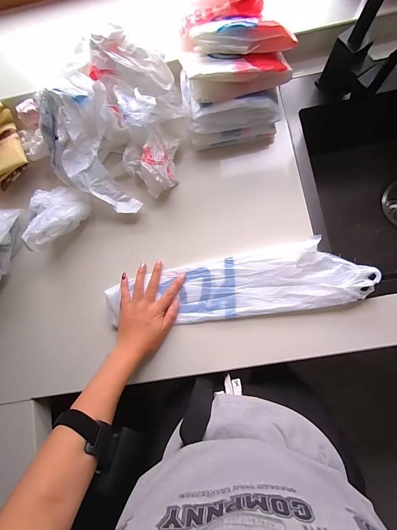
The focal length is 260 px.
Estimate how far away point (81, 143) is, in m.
0.414
